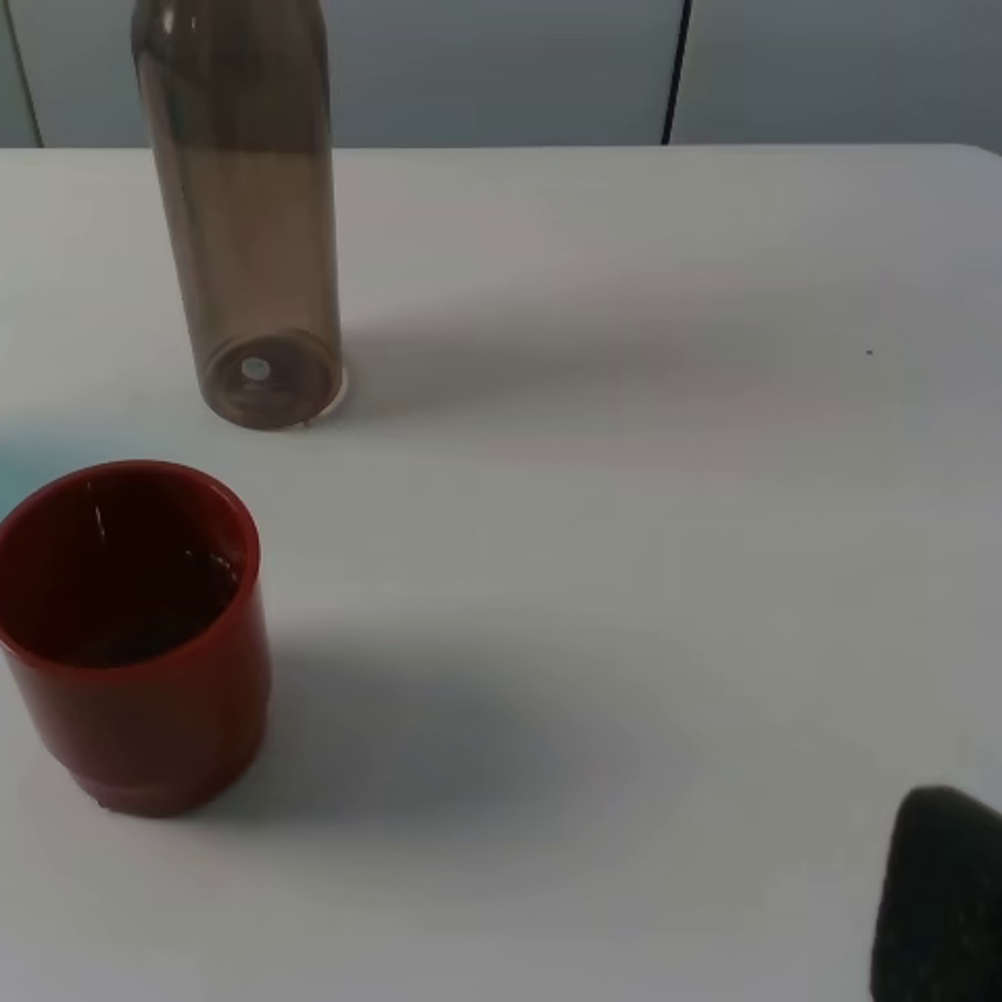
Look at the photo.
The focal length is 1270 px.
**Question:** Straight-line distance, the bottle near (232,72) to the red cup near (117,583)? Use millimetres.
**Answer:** 168 millimetres

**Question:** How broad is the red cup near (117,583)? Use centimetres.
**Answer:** 7 centimetres

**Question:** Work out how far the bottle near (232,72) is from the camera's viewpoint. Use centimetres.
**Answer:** 40 centimetres

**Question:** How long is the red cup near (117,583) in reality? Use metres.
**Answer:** 0.11 metres

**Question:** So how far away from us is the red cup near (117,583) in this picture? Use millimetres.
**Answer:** 422 millimetres

